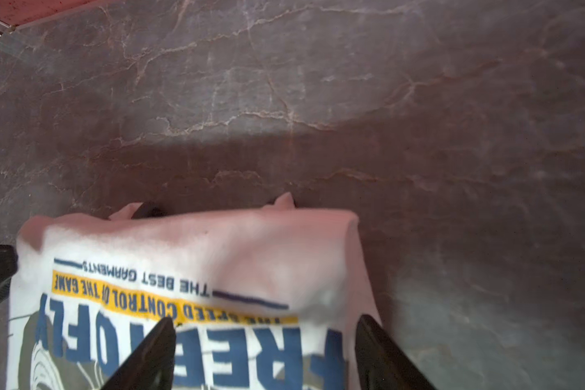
> Where does the cloth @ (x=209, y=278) sit laterally compared with the fingertips in centimetres? Roughly is fine.
left by 2 cm
> How far is the cloth in front of your fingers, counting only the direction they point in centimetres? Roughly is fine.
2 cm
